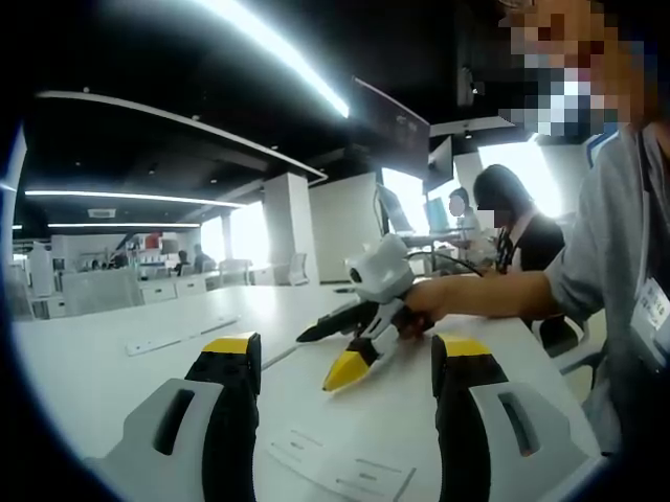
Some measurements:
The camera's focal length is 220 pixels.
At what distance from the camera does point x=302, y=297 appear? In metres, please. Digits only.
0.758
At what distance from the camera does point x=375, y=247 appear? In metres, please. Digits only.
0.276
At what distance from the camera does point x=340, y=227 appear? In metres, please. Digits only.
5.043
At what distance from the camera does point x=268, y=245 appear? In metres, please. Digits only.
4.653
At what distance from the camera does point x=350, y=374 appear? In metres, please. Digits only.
0.199
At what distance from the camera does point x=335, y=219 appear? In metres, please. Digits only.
5.100
